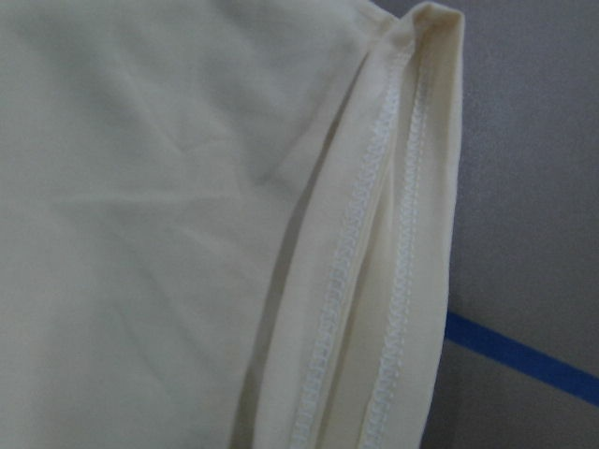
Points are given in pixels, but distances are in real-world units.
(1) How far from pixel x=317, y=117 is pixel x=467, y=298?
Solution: 8.9 cm.
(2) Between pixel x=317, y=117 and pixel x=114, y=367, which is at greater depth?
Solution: Pixel x=317, y=117.
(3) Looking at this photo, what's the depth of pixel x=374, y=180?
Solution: 15.7 cm.
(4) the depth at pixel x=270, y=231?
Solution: 15.2 cm.
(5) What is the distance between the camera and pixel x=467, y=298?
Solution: 16.3 cm.
